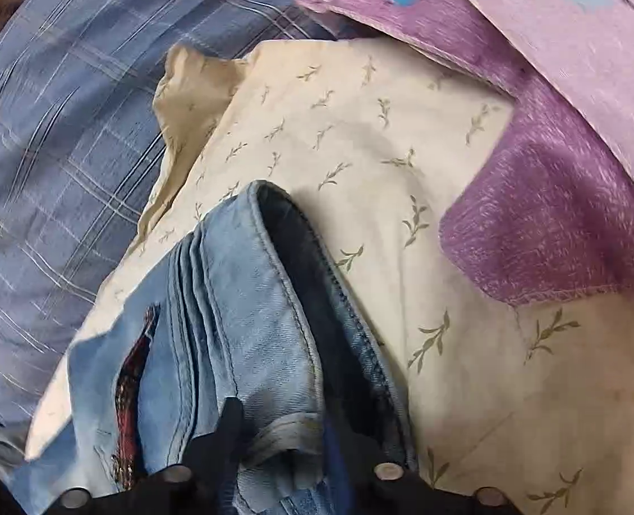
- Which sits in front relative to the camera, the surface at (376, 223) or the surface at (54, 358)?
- The nearer one is the surface at (376, 223).
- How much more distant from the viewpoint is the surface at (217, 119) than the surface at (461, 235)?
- Around 243 millimetres deeper.
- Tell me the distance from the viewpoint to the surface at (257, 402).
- Roughly 113 millimetres.
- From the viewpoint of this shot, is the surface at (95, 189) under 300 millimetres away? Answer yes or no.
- No
